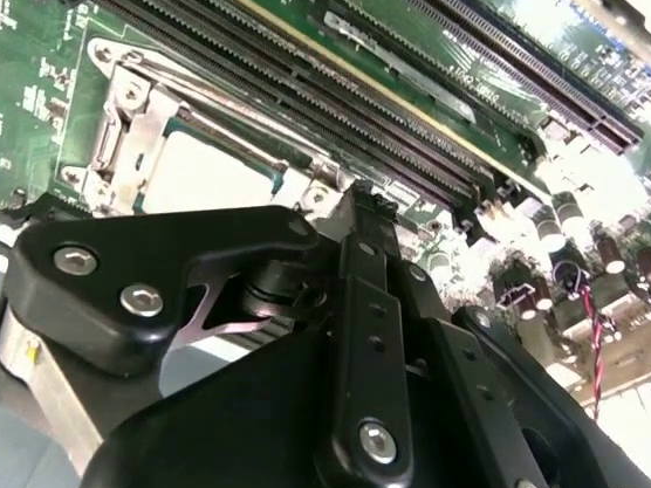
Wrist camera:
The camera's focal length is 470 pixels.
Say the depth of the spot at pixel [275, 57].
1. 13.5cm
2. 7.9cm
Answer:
1
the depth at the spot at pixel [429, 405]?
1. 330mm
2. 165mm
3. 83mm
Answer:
3
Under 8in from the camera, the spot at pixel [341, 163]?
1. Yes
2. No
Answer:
1
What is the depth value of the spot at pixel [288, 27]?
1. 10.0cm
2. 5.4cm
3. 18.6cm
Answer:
1
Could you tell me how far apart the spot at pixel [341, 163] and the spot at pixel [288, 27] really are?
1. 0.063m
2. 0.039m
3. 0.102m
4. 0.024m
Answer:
1
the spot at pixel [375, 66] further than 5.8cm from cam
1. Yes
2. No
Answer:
1
